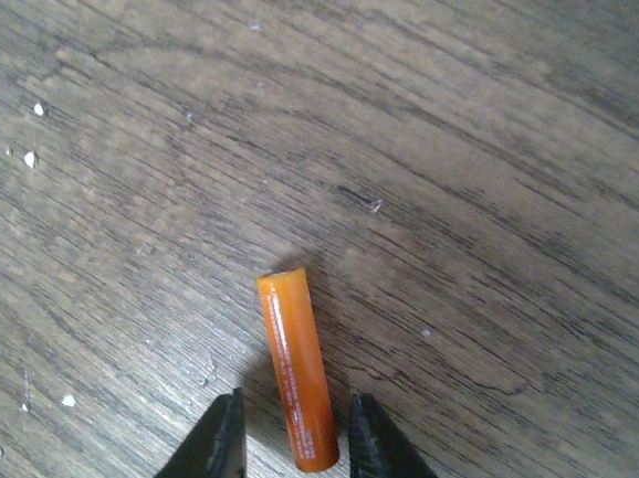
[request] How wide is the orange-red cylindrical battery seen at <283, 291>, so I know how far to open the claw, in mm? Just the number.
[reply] 10
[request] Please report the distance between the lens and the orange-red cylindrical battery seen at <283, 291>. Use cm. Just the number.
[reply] 8.7
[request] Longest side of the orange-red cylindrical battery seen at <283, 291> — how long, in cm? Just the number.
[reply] 4.3
